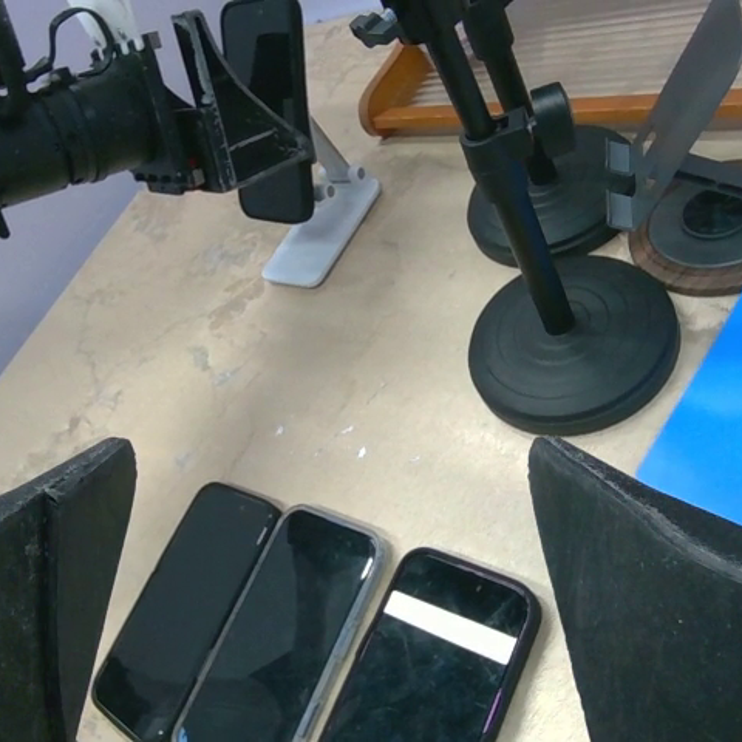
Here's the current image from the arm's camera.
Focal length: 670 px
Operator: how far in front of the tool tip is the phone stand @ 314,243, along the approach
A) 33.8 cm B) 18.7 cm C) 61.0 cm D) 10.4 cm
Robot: A
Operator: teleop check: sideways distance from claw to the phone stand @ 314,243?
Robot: 1.8 cm to the left
